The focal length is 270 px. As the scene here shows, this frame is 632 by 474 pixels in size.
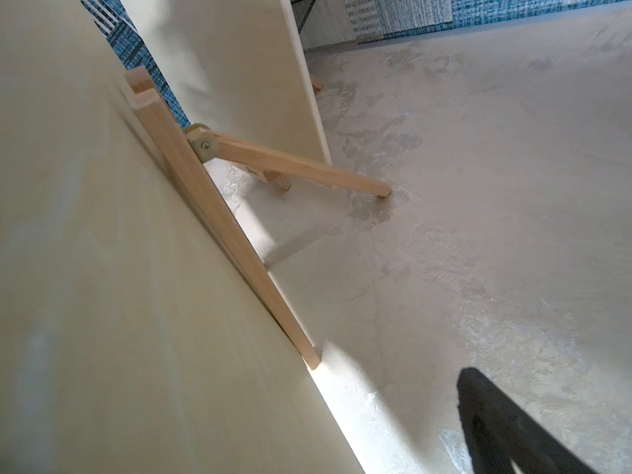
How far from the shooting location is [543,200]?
239mm

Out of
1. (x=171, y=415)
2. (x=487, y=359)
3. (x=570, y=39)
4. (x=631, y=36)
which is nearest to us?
(x=171, y=415)

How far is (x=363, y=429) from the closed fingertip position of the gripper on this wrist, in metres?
0.20

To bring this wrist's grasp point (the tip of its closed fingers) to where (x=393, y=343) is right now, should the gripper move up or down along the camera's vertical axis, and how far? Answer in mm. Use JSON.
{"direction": "down", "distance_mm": 51}

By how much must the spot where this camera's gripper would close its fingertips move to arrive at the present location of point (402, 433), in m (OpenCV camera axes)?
(0.069, 0.113, 0.136)

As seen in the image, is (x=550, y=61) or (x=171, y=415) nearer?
(x=171, y=415)

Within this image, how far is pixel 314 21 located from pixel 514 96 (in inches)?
17.76

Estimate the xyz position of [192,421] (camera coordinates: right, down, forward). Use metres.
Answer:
(-0.034, 0.048, 0.077)

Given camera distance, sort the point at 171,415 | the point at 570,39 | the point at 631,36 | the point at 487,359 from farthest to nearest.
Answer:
the point at 570,39
the point at 631,36
the point at 487,359
the point at 171,415

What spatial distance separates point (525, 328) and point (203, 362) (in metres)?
0.25

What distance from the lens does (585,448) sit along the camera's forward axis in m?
0.17

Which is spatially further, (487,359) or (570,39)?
(570,39)

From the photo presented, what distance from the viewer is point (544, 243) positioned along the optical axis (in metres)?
0.23

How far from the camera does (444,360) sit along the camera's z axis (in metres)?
0.23

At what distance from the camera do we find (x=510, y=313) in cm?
22.1

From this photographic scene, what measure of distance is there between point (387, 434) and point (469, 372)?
0.19 metres

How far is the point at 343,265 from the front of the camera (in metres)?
0.34

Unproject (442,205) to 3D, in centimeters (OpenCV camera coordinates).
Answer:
(14.5, -3.3, 29.4)

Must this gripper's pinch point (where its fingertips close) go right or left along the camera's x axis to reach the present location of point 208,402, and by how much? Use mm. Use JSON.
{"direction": "left", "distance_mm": 41}

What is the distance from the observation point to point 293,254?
0.39 meters

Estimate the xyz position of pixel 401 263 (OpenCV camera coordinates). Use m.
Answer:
(0.098, 0.028, 0.294)

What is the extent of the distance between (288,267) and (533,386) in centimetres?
29.2

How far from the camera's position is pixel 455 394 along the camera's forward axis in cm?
22.1

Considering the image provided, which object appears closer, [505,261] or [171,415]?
[171,415]

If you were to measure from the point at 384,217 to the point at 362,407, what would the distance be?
196 millimetres

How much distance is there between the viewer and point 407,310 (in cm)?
27.0

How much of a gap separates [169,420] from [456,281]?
0.26 m
